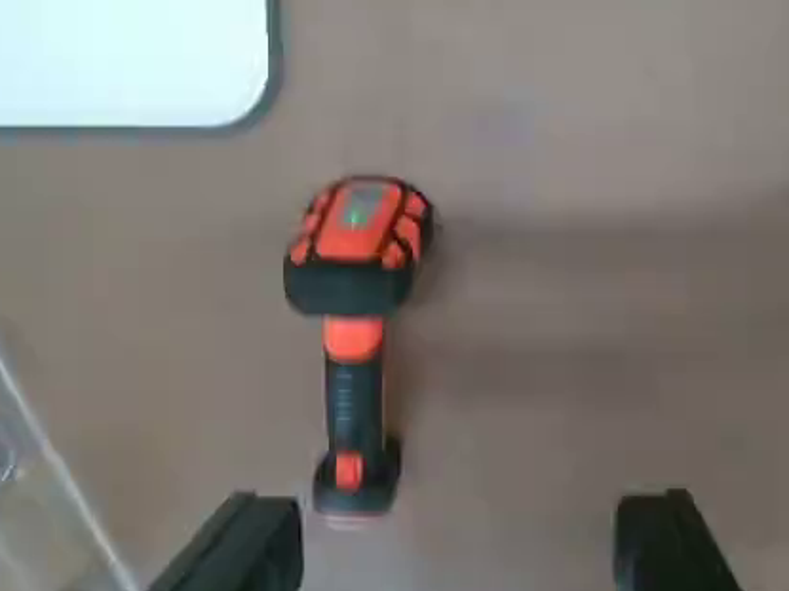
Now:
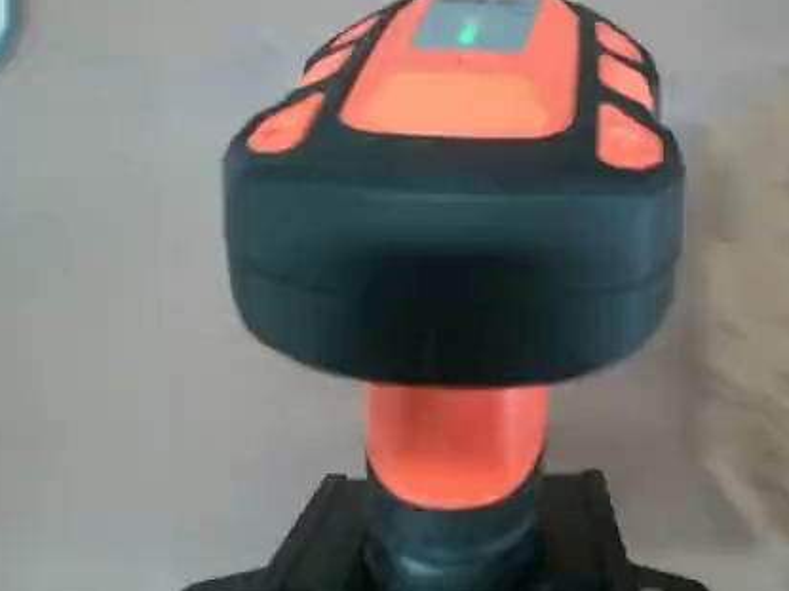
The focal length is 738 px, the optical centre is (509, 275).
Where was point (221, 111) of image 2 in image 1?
[465, 163]
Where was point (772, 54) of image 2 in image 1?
out of view
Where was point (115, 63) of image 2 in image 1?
[365, 119]
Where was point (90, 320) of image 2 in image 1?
hidden
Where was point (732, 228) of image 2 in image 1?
out of view
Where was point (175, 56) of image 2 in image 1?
[423, 112]
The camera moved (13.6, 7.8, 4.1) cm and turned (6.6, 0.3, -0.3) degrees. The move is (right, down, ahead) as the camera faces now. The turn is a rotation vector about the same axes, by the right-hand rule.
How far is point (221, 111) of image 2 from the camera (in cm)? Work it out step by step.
In image 1: (465, 163)
Lens distortion: small
Without the rotation = (465, 163) rotated by (-6.6, -0.3, 0.3) degrees = (462, 249)
Disparity in x = 462 - 221 = 241 px
Pixels from centre = 462 - 509 = -47 px
Depth = (focal length * move right - pixels from centre * move ahead) / disparity = (738 * 13.6 - (-47) * 4.1) / 241 = (10036.8 - (-192.7)) / 241 = 10229.5 / 241 = 42.4 cm
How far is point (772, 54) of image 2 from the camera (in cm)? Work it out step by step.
In image 1: out of view, so can't triangulate
Depth: about 41.6 cm
